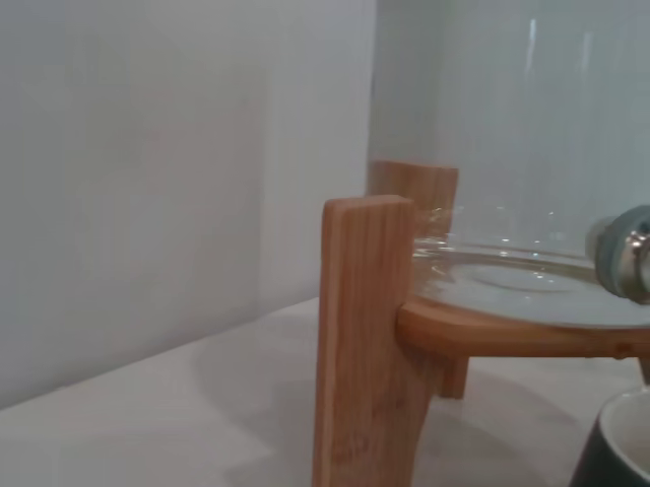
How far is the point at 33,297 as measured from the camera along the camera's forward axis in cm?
36.6

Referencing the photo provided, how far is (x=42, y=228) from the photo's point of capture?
360 mm

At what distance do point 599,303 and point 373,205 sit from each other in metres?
0.091

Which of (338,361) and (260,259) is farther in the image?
(260,259)

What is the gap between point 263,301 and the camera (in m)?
0.513

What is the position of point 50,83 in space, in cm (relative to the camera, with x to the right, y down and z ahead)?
(-14.7, -9.0, 34.4)

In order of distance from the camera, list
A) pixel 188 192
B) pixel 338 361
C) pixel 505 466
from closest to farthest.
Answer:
pixel 338 361 → pixel 505 466 → pixel 188 192

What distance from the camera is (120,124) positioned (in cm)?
38.1

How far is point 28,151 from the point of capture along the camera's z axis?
0.344 metres

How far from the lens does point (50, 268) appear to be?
370mm

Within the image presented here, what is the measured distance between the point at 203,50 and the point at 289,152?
0.114 meters

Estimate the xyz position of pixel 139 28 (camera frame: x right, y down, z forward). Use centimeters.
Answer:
(-10.7, -13.1, 37.5)

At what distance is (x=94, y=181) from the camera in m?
0.377

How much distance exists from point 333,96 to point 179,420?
29.9 centimetres

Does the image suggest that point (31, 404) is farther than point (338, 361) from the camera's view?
Yes

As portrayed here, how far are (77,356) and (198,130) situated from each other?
16.8cm

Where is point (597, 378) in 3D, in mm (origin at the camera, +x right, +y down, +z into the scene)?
(188, 90, 421)

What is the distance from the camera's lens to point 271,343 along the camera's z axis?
1.477ft

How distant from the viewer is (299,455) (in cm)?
32.2

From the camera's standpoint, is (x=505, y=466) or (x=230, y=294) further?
(x=230, y=294)

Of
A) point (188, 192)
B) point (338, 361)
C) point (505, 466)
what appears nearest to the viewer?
point (338, 361)

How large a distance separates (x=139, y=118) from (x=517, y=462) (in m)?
0.296
